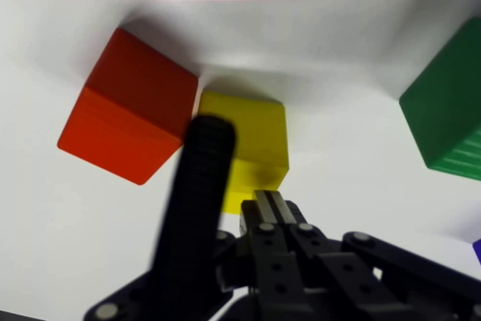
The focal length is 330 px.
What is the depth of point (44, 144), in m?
0.249
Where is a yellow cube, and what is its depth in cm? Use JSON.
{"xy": [263, 129], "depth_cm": 17.8}
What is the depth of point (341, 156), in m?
0.223
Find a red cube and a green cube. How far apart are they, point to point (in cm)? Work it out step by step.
Red cube: pixel (121, 105), depth ≈ 14.4 cm
Green cube: pixel (460, 95), depth ≈ 14.0 cm
Difference across the image ≈ 14.6 cm
Depth difference = 14.4 - 14.0 = 0.4 cm
Straight-line distance = √(difference across the image² + depth difference²) = √(14.6² + 0.4²) = 14.6 cm
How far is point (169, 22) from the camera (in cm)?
16.3
